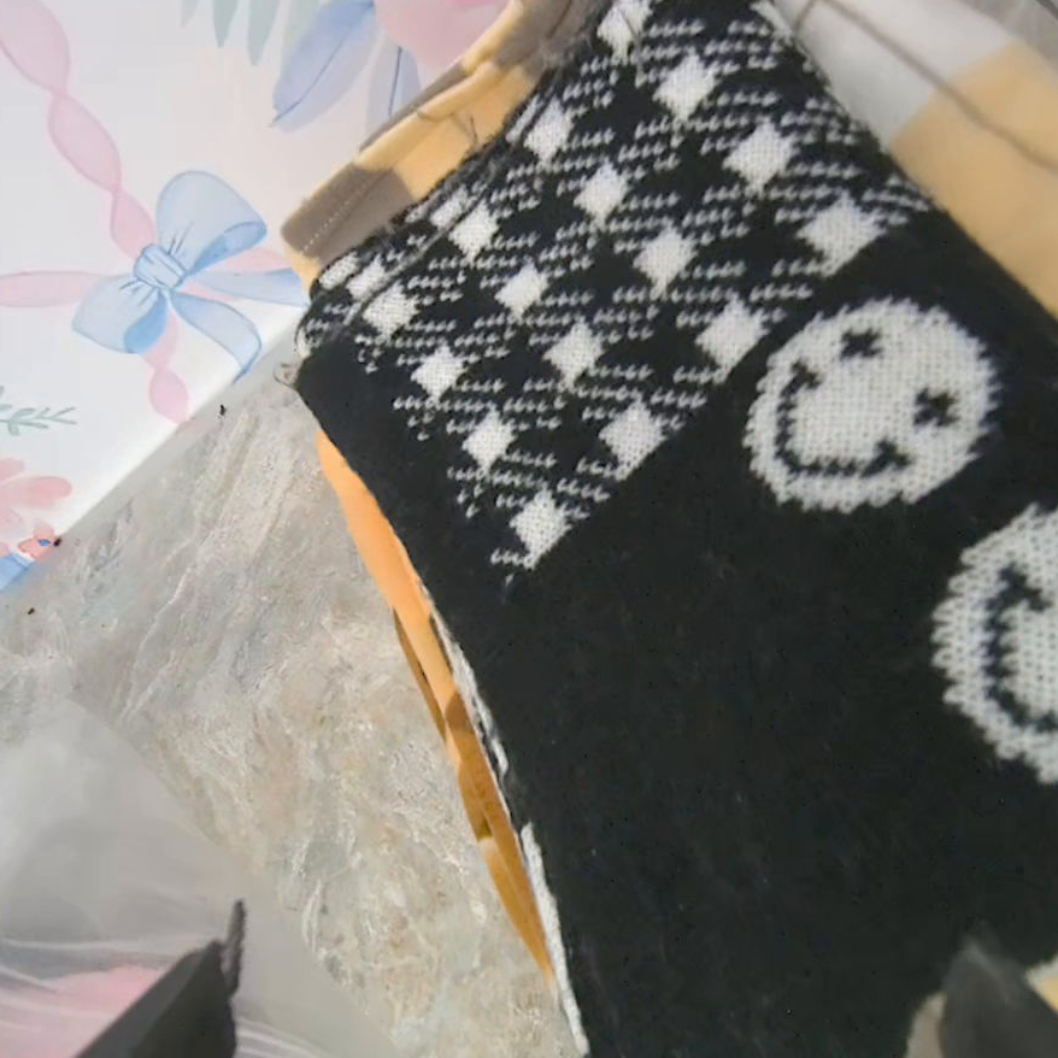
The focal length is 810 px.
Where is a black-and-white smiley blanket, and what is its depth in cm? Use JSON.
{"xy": [918, 665], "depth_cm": 19.1}
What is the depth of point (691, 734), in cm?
21.9
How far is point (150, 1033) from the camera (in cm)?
7.5
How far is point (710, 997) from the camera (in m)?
0.195
